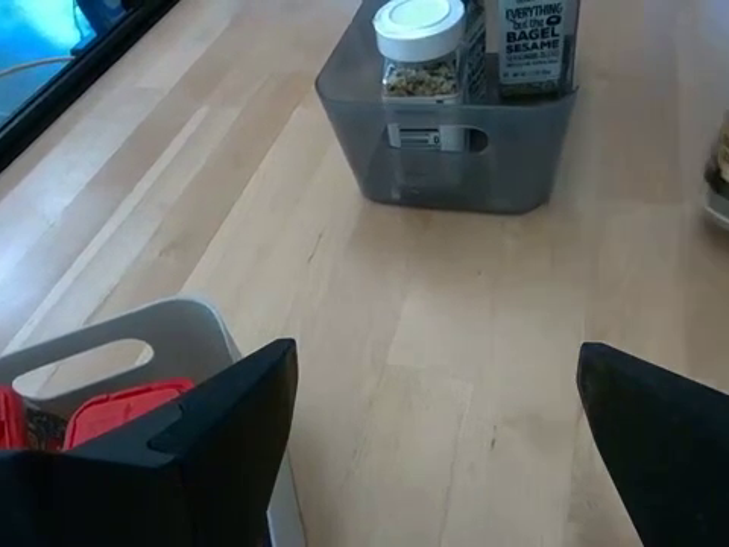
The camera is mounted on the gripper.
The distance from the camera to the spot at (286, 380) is 95mm.
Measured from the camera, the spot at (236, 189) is 357mm away.
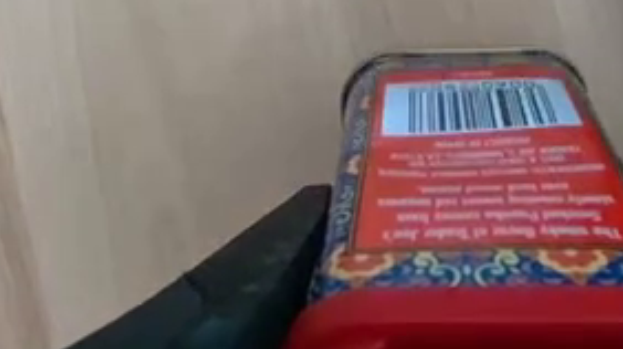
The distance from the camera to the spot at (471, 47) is 159mm.
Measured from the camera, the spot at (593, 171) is 90mm away.
